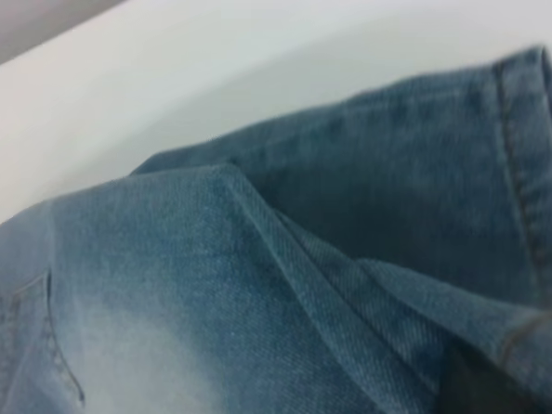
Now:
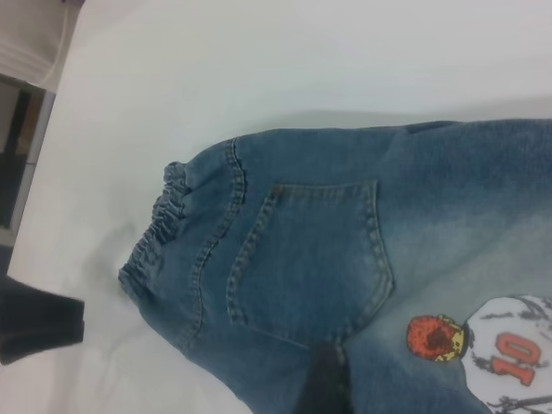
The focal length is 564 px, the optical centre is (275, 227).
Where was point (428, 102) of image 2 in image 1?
[157, 138]
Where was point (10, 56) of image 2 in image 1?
out of view
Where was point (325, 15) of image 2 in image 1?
[46, 86]
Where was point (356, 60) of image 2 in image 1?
[85, 121]
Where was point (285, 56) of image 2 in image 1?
[24, 139]
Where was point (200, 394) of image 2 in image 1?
out of view
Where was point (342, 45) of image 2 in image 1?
[68, 110]
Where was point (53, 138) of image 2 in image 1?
out of view
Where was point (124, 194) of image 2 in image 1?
out of view
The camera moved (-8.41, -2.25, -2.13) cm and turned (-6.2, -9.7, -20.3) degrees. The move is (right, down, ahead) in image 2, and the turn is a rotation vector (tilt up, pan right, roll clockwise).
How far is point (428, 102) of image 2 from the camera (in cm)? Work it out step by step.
Match in image 1: (157, 138)
Lens distortion: small
Corrected for the turn = (157, 138) rotated by (6.2, 9.7, 20.3) degrees = (300, 58)
Shift in x = 300 - 428 = -128 px
Pixels from centre = 300 - 275 = 25 px
Depth = (focal length * move right - pixels from centre * move ahead) / shift = (564 * (-8.41) - 25 * (-2.13)) / (-128) = (-4743.24 - (-53.25)) / (-128) = -4689.99 / (-128) = 36.6 cm
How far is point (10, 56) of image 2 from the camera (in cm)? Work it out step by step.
Match in image 1: out of view, so can't triangulate
Depth ~ 76.9 cm
